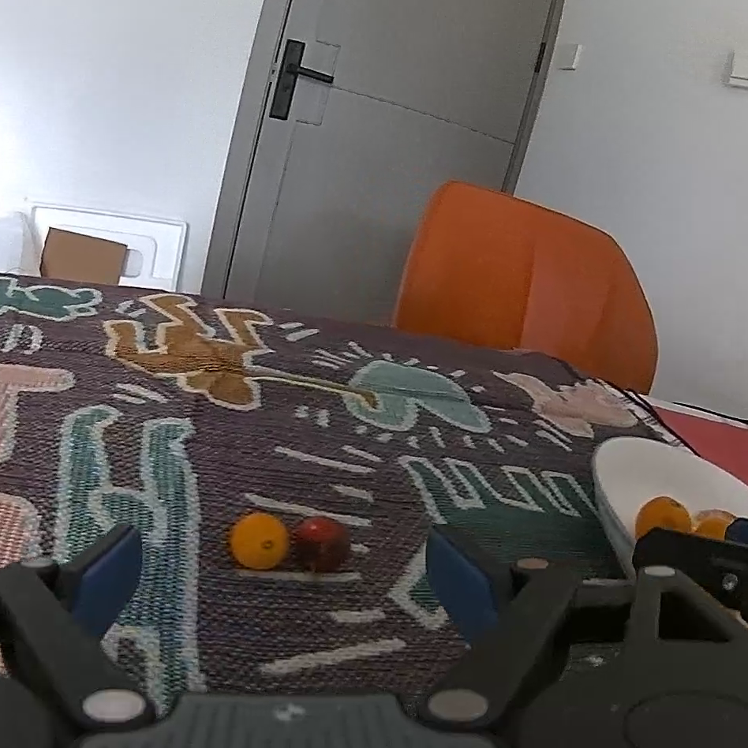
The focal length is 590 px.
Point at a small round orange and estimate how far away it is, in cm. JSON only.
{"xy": [256, 538], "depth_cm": 23.5}
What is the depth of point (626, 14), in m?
1.14
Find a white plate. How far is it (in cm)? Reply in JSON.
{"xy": [633, 471], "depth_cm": 34.9}
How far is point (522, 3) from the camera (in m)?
1.42
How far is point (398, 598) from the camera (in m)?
0.24
